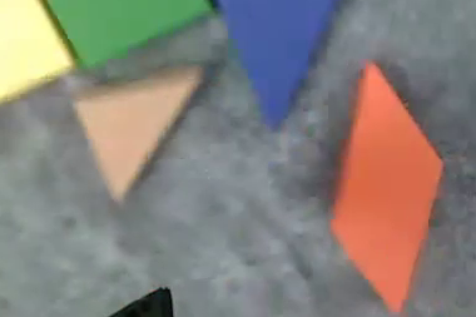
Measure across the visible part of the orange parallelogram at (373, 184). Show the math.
Real span ≈ 2.7 cm
Endpoints: (339, 177), (435, 199)
Span in the image = √((435 - 339)² + (199 - 177)²) = 98 px
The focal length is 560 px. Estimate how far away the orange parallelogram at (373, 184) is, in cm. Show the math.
Depth = focal length · real span / span in the image = 560 · 2.7 / 98 = 15.4 cm
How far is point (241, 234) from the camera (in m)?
0.18
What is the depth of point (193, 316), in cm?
19.6
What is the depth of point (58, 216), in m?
0.18
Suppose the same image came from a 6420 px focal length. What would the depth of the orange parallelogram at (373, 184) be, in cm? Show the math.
Depth = focal length · real span / span in the image = 6420 · 2.7 / 98 = 176.9 cm
